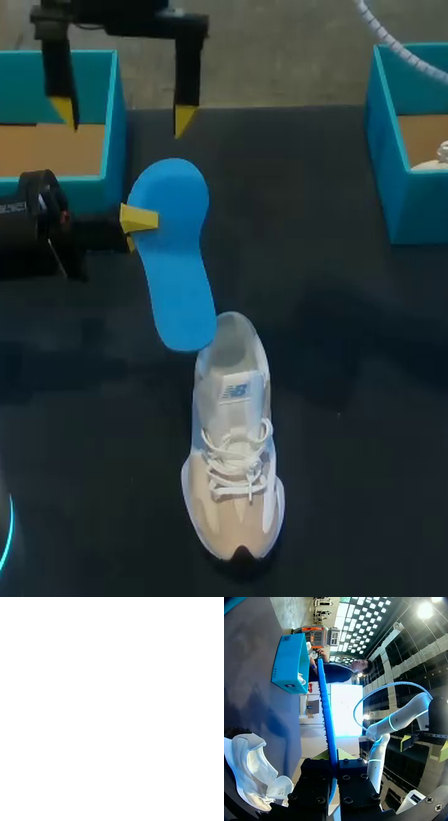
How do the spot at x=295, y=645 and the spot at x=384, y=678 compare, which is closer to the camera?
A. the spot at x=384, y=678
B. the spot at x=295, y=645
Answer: B.
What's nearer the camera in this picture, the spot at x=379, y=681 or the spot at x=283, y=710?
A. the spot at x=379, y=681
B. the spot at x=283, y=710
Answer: B.
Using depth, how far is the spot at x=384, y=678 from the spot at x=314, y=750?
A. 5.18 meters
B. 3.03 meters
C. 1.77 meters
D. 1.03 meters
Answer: A.
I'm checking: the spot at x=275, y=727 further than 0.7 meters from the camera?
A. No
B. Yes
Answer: A.
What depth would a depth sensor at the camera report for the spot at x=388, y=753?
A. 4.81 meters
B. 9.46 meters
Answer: A.
